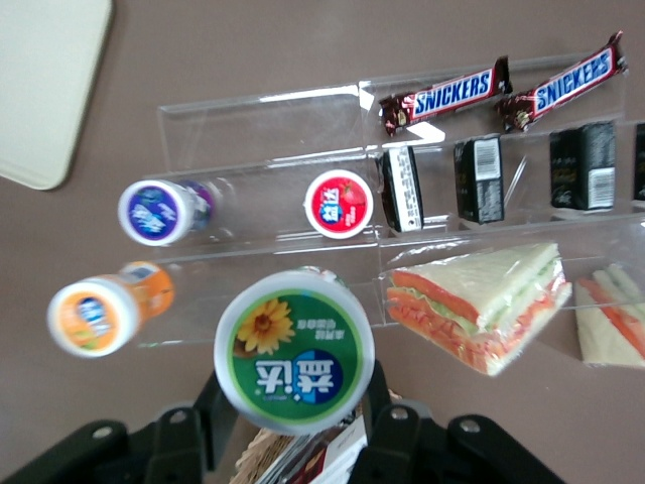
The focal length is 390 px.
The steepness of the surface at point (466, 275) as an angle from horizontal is 80°.
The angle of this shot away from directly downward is 9°.
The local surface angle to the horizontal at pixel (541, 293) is 47°.
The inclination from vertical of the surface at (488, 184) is 88°.
